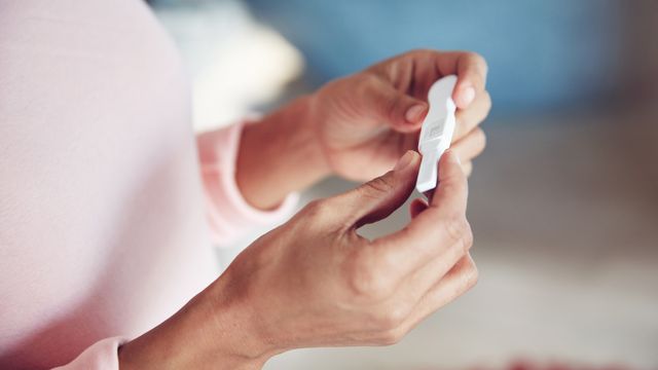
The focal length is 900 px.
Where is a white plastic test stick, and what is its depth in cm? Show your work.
Position in the image: (436, 131)
Edge pixels: (424, 191), (447, 76)
Size in pixels = √((447 − 424)² + (191 − 76)²) = 117 px
True size ≈ 8.5 cm
Distance from the camera = focal length × true size ÷ size in pixels = 900 × 8.5 ÷ 117 = 65.4 cm
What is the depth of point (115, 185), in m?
0.646
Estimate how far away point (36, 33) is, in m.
0.610
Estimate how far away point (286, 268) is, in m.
0.552
